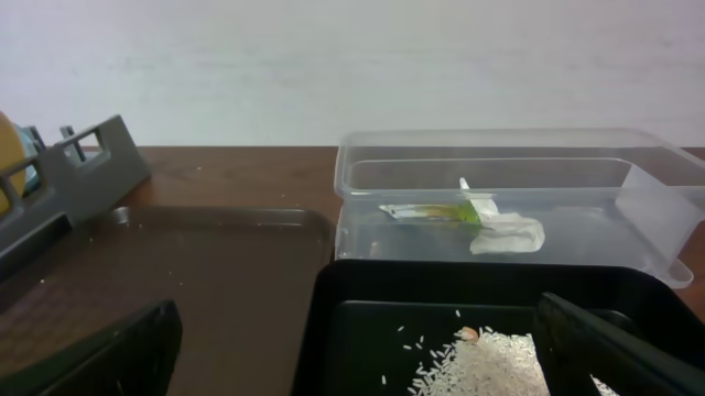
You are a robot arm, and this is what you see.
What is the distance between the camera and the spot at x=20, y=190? Maybe 14.5 inches.
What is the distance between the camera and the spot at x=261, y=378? Maybe 10.1 inches.
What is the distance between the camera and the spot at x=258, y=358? Maybe 10.7 inches.
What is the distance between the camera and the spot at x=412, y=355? Maybe 10.6 inches.
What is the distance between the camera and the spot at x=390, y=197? Maybe 11.1 inches.
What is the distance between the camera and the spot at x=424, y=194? Maybe 11.1 inches.
